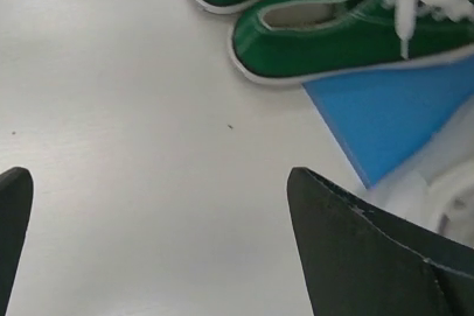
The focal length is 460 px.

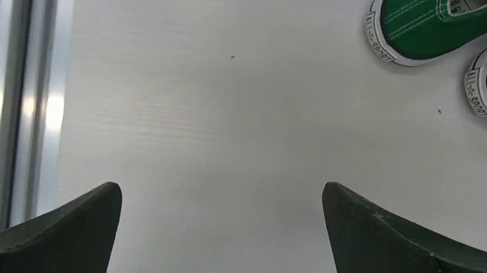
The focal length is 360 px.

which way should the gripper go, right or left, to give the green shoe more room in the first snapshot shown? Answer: left
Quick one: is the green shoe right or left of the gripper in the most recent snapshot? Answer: right
